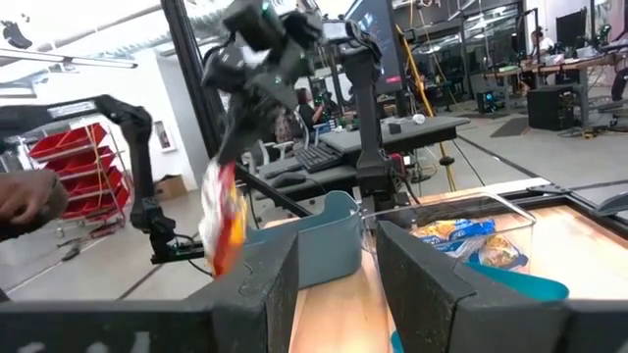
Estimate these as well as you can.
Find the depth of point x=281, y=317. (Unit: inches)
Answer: 2.8 inches
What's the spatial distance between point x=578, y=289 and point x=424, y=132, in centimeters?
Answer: 71.1 centimeters
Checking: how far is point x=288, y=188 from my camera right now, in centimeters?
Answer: 102.4 centimeters
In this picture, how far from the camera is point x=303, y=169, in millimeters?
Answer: 1229 millimeters
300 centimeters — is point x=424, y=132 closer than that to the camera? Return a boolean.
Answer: True
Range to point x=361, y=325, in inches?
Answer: 17.8 inches
